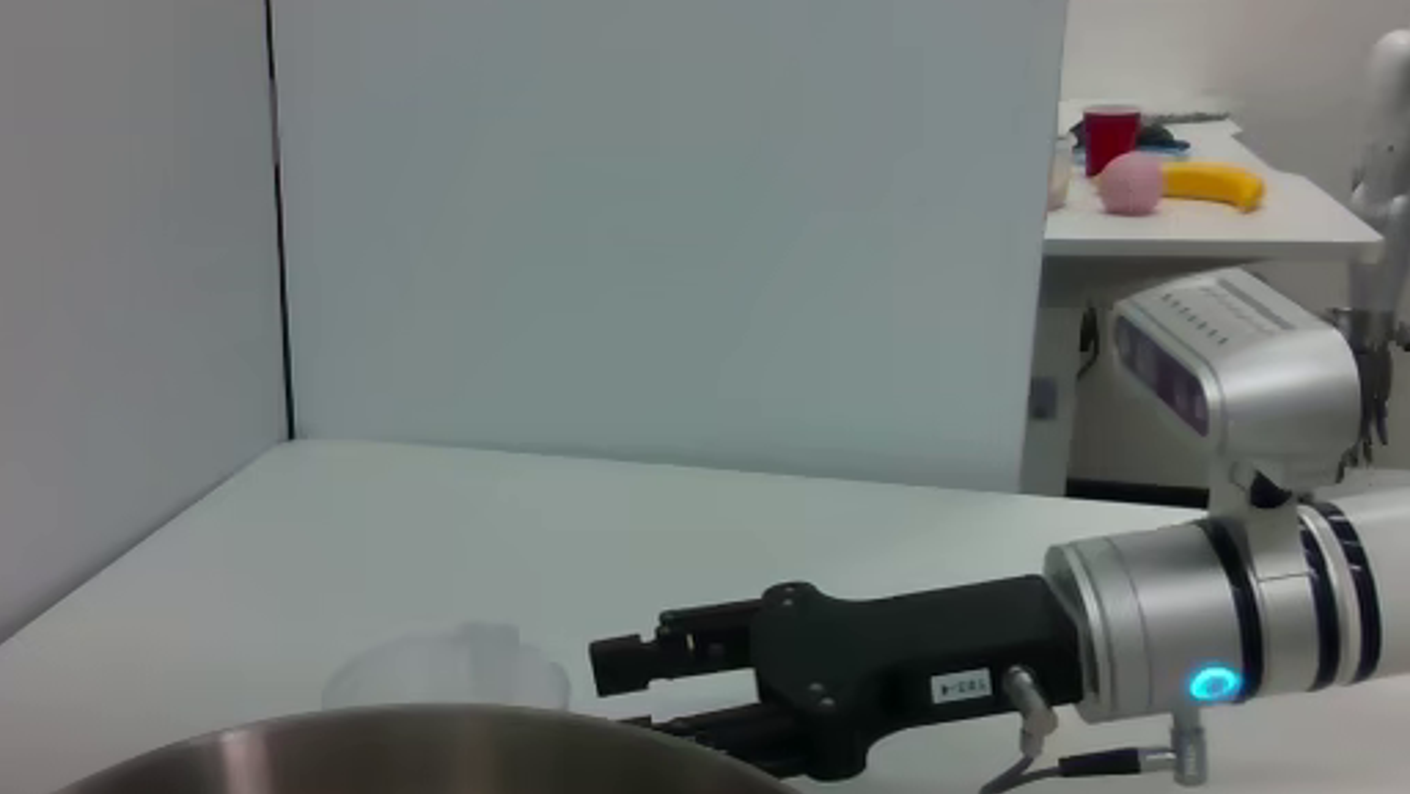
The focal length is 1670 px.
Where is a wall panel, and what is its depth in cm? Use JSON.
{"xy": [655, 116], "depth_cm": 83.8}
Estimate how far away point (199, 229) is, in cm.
81.6
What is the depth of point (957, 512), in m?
0.819
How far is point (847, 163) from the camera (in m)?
0.823
